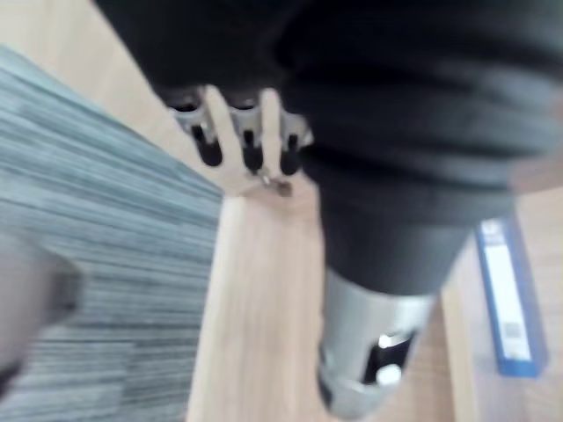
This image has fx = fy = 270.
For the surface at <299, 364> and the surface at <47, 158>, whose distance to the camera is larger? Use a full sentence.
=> Between the surface at <299, 364> and the surface at <47, 158>, the greater distance from the camera belongs to the surface at <299, 364>.
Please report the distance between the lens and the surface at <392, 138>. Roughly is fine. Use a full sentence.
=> From the viewpoint of this photo, the surface at <392, 138> is 5 centimetres away.
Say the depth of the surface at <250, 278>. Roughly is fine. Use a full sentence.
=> The camera sees the surface at <250, 278> at a depth of 56 centimetres.
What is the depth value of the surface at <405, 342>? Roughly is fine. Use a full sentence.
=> Seen from the camera, the surface at <405, 342> lies at a depth of 7 centimetres.
